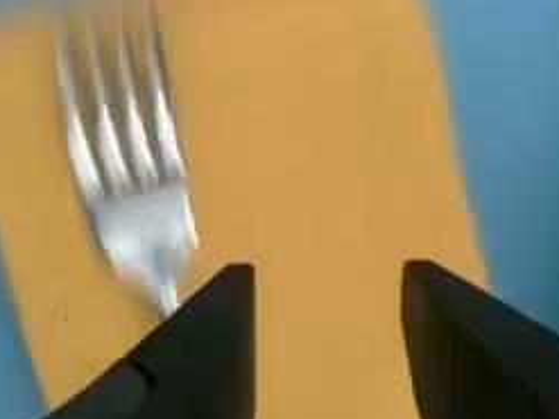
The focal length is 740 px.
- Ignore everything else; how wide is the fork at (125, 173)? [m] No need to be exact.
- Best guess: 0.03 metres.
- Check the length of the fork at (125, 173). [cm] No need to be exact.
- 7 centimetres.
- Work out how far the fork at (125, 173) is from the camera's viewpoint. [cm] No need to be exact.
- 18 centimetres, roughly.
